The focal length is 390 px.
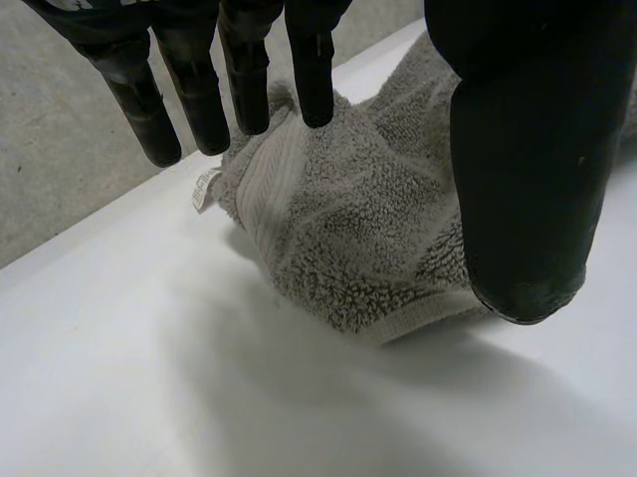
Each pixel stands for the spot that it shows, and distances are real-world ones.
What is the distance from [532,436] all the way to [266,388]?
13.3cm

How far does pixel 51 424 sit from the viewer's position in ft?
0.81

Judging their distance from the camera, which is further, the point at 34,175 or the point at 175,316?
the point at 34,175

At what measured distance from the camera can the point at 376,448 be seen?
0.18 metres

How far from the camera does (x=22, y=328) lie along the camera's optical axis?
357 millimetres

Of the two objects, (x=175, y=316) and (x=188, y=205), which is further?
(x=188, y=205)

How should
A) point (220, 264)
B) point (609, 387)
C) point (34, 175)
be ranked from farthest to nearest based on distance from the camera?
point (34, 175) > point (220, 264) > point (609, 387)

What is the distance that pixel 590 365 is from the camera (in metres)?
0.18

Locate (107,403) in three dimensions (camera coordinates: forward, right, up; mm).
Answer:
(248, -135, -104)

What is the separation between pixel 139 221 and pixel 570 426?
47.6cm

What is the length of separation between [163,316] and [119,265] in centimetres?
13.3

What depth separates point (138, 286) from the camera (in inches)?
13.84

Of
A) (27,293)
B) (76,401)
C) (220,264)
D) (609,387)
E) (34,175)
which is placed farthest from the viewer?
(34,175)

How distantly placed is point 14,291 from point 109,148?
0.25 metres

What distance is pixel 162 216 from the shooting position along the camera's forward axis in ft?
1.55

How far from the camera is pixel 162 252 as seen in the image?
0.39 metres

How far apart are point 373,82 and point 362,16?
1.007 ft

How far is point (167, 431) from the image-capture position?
0.716 ft

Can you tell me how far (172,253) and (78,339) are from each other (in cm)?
10.9

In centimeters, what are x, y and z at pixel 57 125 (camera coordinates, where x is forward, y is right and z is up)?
(54.8, -37.1, 16.5)

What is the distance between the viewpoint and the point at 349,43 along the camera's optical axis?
2.691ft

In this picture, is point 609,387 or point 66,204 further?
point 66,204

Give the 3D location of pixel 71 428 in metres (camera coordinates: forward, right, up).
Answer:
(0.241, -0.154, -0.117)
